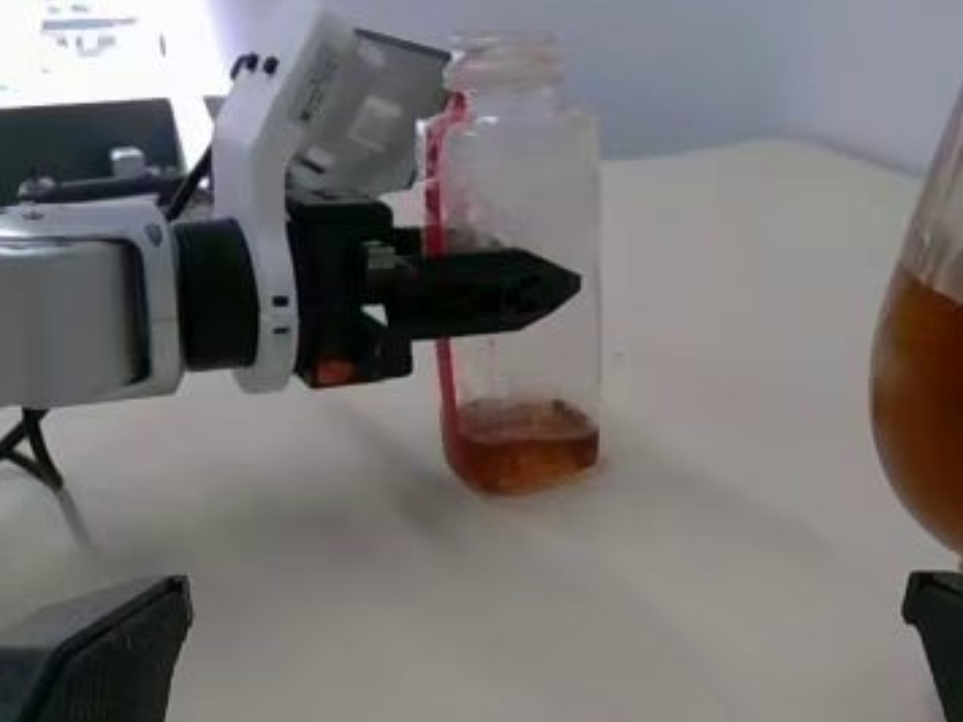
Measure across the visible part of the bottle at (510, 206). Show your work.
Physical span ~ 15.9 cm
Opposite edges: (508, 33), (514, 492)
Span in the image = sqrt((514 - 508)**2 + (492 - 33)**2) = 459 px
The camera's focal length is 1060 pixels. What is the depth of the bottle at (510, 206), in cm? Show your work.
Depth = focal length * physical span / span in the image = 1060 * 15.9 / 459 = 36.7 cm
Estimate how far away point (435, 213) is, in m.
0.355
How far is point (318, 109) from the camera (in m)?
0.331
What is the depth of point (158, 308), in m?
0.325
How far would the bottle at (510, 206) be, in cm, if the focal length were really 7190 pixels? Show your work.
Depth = focal length * physical span / span in the image = 7190 * 15.9 / 459 = 249.1 cm
